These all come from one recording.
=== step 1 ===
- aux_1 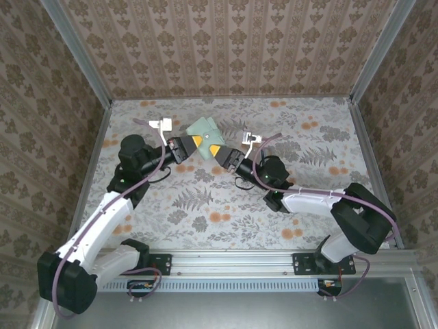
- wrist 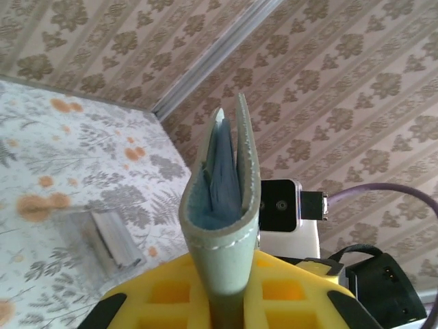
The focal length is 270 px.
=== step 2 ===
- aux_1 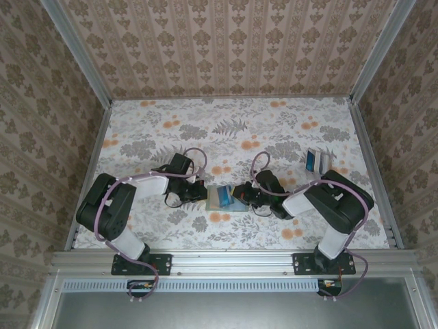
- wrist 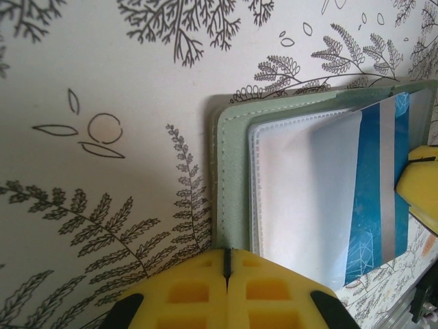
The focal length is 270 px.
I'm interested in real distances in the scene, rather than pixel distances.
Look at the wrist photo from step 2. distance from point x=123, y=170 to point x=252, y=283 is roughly 4.4 centimetres
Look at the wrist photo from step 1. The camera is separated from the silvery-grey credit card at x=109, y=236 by 37.2 centimetres.
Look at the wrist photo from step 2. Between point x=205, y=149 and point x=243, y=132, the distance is 1.3 centimetres.
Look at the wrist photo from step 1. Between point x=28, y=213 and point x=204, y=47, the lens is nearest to point x=28, y=213.
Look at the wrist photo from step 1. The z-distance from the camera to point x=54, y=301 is 33.2 centimetres.
